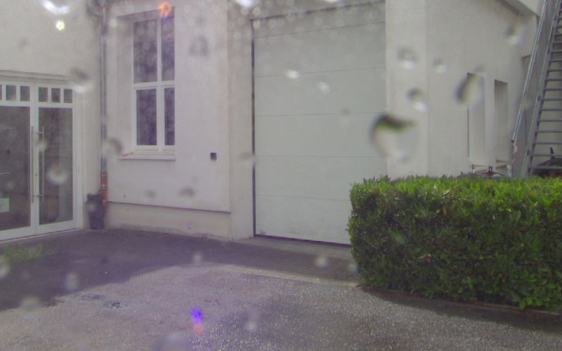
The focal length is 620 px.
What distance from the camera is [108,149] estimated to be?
10.7 metres

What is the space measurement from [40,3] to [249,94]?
12.3 ft

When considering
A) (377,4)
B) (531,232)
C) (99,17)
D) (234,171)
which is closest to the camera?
(531,232)

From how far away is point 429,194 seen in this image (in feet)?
19.6

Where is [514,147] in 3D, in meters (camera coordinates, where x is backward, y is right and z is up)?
(-10.36, 3.54, 0.45)

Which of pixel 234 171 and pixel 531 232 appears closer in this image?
pixel 531 232

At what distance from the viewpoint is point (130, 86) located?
10.9 m

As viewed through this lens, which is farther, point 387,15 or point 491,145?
point 491,145

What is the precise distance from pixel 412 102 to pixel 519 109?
17.6ft

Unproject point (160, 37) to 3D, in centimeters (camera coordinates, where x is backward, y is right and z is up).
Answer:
(-1050, -210, 231)

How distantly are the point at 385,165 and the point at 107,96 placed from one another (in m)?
4.94

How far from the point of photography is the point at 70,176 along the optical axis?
11.1 meters

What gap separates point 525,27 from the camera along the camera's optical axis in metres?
12.9

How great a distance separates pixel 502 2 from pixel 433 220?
669cm

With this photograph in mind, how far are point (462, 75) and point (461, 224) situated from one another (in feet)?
13.1

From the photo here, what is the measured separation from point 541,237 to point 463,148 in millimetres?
3811

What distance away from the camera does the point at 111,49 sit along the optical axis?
10.6 m

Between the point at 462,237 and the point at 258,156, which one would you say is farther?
the point at 258,156

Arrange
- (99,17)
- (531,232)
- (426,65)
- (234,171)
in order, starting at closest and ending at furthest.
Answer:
(531,232)
(426,65)
(234,171)
(99,17)

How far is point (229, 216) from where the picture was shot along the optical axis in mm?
9571

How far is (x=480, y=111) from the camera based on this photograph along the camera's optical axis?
10531 millimetres

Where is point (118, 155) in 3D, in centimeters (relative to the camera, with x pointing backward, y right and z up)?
(-1065, -286, 33)

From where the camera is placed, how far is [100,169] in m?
10.9
